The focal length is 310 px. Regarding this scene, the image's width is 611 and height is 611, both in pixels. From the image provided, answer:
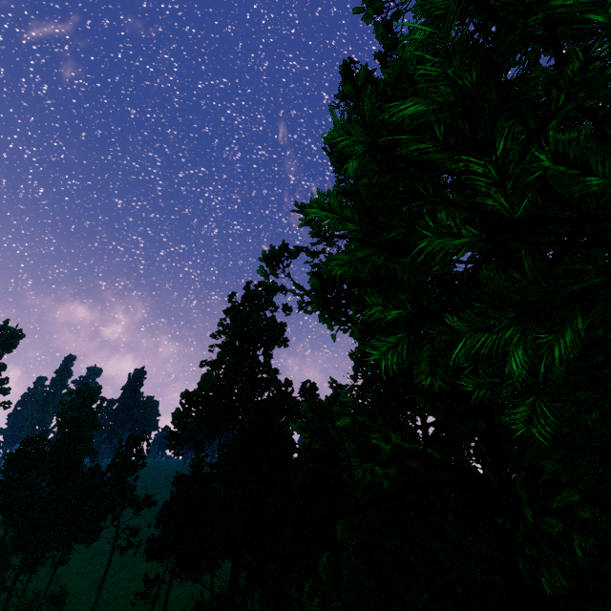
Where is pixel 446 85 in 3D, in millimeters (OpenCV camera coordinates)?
(699, -1092, 1516)

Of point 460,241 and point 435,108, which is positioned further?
point 435,108

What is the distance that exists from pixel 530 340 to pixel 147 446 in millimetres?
77326

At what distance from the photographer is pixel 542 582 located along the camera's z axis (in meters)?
4.08

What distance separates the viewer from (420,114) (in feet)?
5.34

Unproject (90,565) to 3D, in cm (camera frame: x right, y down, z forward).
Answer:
(-4955, 5988, 7031)

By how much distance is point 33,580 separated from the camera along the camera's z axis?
64250 mm

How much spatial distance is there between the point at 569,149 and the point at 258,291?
52.1 meters

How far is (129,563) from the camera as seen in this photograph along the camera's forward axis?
7081cm

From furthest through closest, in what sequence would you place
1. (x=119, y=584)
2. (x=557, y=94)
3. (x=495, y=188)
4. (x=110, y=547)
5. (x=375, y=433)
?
(x=110, y=547) > (x=119, y=584) > (x=375, y=433) > (x=557, y=94) > (x=495, y=188)

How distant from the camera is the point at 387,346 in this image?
95.2 inches

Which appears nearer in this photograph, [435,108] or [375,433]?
[435,108]

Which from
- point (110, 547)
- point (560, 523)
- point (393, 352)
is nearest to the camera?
point (393, 352)

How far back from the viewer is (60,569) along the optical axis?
6750 cm

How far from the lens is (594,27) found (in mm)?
1384

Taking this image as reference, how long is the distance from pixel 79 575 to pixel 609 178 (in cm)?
10170

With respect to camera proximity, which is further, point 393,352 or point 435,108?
point 393,352

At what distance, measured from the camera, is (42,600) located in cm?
4553

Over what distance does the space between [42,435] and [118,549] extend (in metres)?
29.0

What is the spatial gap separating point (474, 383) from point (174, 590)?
288 ft

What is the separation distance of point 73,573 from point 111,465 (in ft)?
101

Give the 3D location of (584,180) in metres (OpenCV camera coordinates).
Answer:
(1.11, -0.50, 1.22)

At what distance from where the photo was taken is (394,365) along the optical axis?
2.37 m
